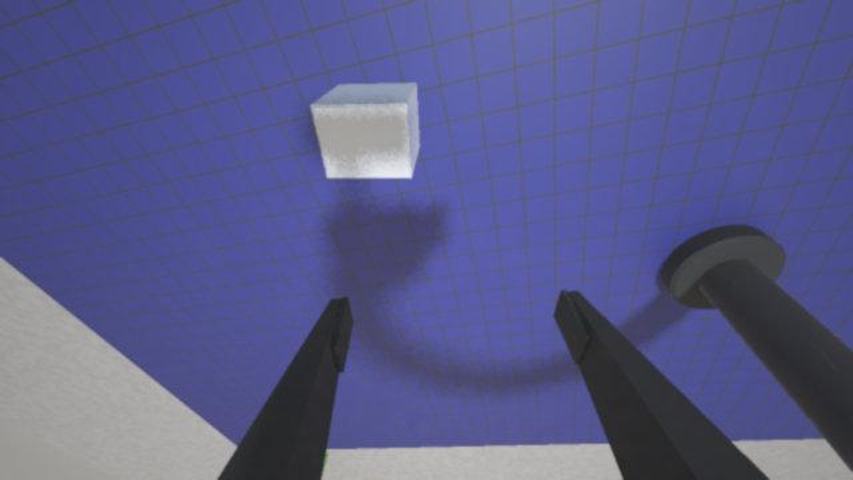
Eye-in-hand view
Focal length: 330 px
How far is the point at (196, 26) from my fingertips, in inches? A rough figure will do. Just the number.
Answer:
11
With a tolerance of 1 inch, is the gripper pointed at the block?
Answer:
no
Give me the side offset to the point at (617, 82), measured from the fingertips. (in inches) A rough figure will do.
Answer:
right 5
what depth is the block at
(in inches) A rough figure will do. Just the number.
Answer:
8
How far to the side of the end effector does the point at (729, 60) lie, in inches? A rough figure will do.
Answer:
right 8
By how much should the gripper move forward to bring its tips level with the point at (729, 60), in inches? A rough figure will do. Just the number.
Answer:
7
